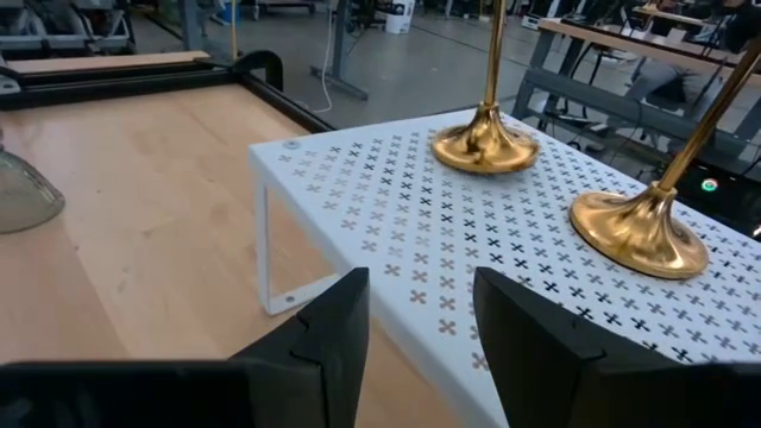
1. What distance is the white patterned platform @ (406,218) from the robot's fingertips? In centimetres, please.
8.0cm.
